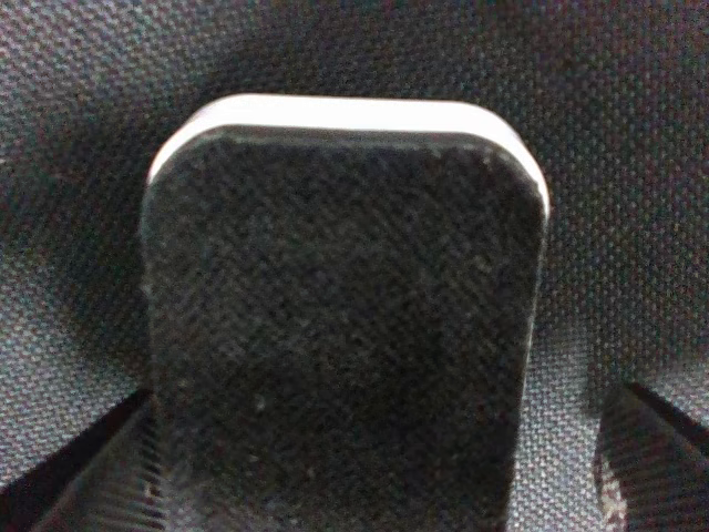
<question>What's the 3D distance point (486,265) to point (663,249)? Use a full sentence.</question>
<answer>The distance from point (486,265) to point (663,249) is 5.1cm.</answer>
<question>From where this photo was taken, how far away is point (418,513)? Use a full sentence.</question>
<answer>Point (418,513) is at a depth of 10.3cm.</answer>
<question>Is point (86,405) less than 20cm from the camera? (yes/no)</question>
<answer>yes</answer>
